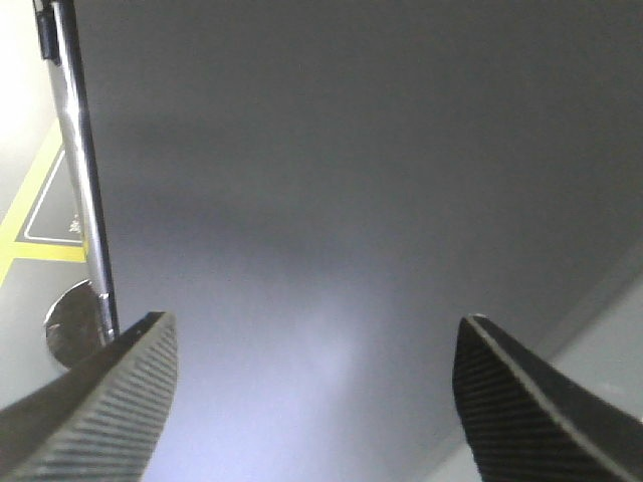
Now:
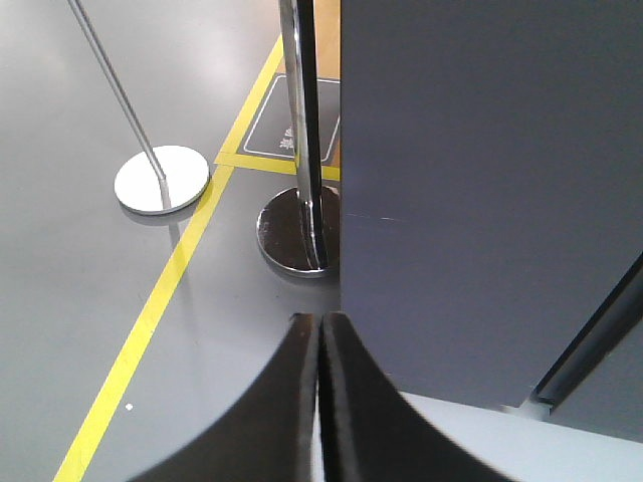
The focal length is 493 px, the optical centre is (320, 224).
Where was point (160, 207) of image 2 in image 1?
out of view
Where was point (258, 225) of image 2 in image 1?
[46, 328]
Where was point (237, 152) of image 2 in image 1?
[17, 239]
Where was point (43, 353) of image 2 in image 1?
out of view
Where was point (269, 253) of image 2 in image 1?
[61, 361]
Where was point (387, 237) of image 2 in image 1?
hidden
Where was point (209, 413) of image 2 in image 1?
out of view
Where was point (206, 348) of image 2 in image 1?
out of view
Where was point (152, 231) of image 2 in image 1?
out of view
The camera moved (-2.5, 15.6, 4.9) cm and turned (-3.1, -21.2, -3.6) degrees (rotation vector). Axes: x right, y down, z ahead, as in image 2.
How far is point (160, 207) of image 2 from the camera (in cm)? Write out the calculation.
Match in image 1: out of view, so can't triangulate
Depth ≈ 140.4 cm
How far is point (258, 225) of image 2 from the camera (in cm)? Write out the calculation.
Match in image 1: (46, 328)
Lens distortion: small
Without the rotation = (46, 328) rotated by (3.1, 21.2, 3.6) degrees = (249, 280)
Shift in y = 280 − 225 = 55 px
Pixels from centre = 280 − 224 = 56 px
Depth = (focal length × move down − pixels from centre × move ahead) / shift = (493 × 15.6 − 56 × 4.9) / 55 = (7690.8 − 274.4) / 55 = 7416.4 / 55 = 134.8 cm
